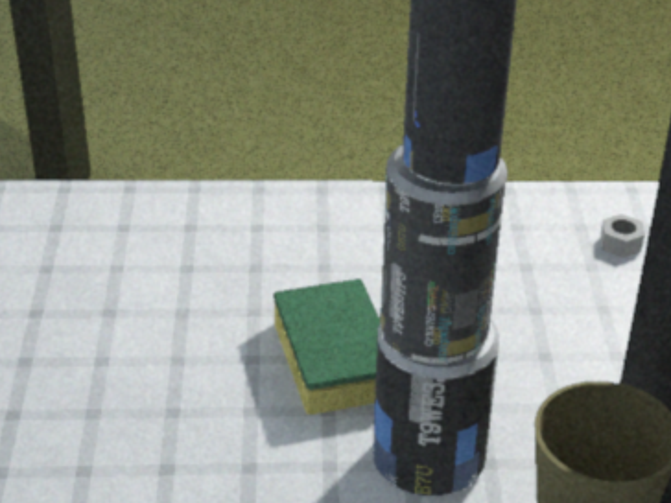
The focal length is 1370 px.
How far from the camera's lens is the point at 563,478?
74.2 cm

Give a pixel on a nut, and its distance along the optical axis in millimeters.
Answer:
(622,234), 1055 millimeters

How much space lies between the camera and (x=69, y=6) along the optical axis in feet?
8.060

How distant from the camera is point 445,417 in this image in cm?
81.2

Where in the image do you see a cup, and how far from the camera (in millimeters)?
[605,450], 816 millimeters

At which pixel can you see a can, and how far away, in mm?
[439,264], 745 mm

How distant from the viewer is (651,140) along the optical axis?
2.828 m

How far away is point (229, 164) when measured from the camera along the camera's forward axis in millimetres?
2729

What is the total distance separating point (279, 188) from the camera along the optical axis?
44.35 inches

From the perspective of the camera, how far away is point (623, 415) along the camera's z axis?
799 mm

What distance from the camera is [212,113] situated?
2880 mm
